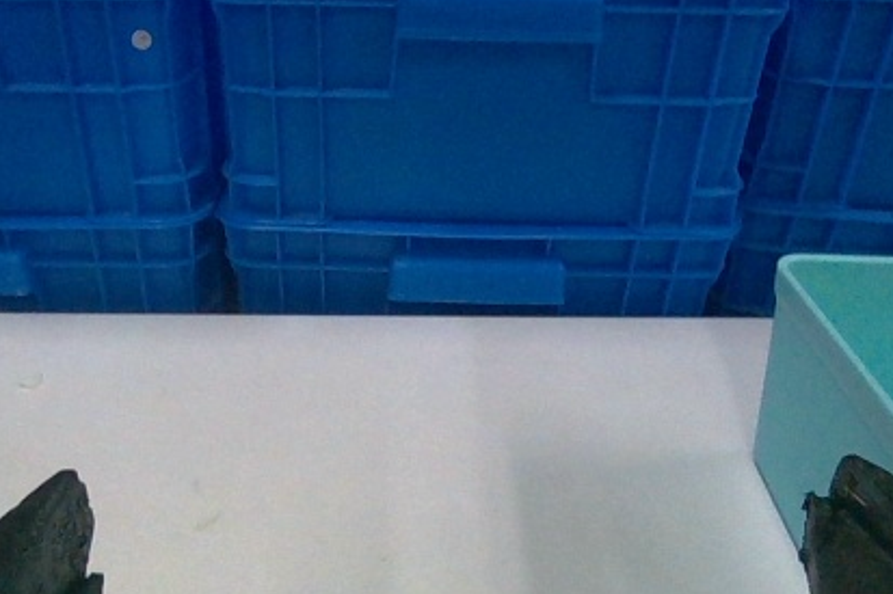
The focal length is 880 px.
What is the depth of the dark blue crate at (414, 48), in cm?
47.8
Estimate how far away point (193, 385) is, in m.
0.47
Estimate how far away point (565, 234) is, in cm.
52.0
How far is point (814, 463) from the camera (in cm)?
34.9
